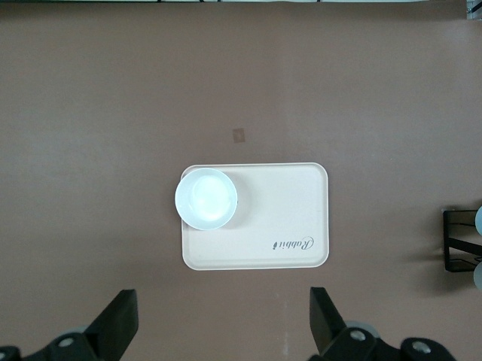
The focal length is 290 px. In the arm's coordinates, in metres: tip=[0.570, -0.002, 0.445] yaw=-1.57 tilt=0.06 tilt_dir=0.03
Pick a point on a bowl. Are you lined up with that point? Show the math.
Bowl: at (206, 195)
Going straight down, the gripper lands at: (239, 208)
Error right in the picture ≈ -0.066 m
Error up in the picture ≈ 0.030 m
Picture right, in the arm's axes = (cos(yaw), sin(yaw)) = (cos(-1.57), sin(-1.57)) = (0.001, -1.000)
Picture up, in the arm's axes = (-sin(yaw), cos(yaw)) = (1.000, 0.001)
Move = error right × picture right + error up × picture up = -0.066 × (0.001, -1.000) + 0.030 × (1.000, 0.001) = (0.030, 0.066) m
Goal = tip + move = (0.570, -0.002) + (0.030, 0.066) = (0.600, 0.064) m
Distance to move = √(0.030² + 0.066²) = 0.072 m
Lined up (within 0.02 m)? 0.072 ≥ 0.02, so no
